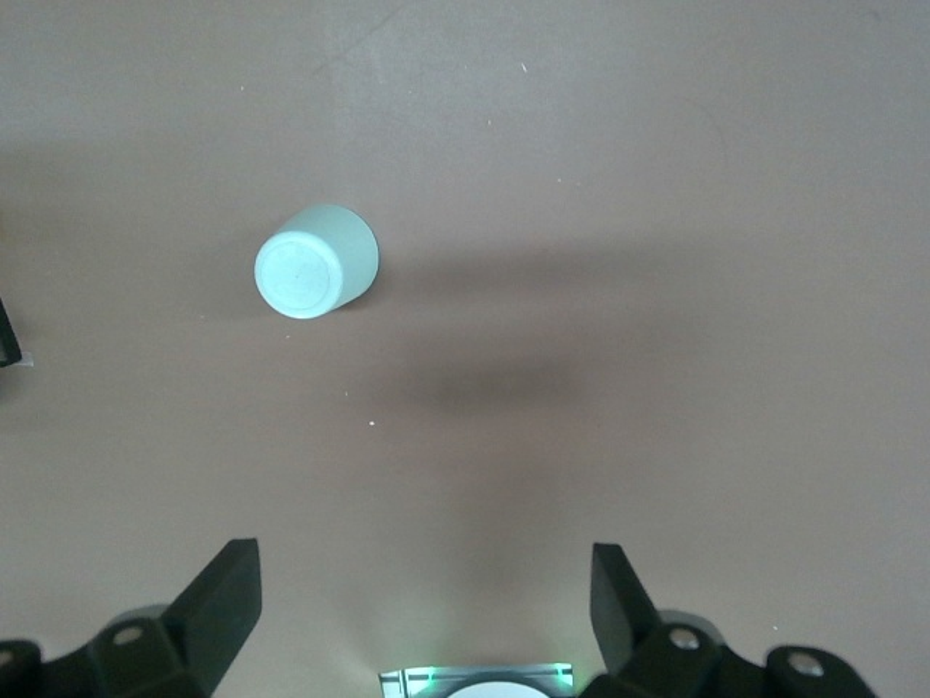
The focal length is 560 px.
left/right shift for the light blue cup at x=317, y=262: Left: 8 centimeters
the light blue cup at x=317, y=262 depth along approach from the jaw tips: 20 centimeters
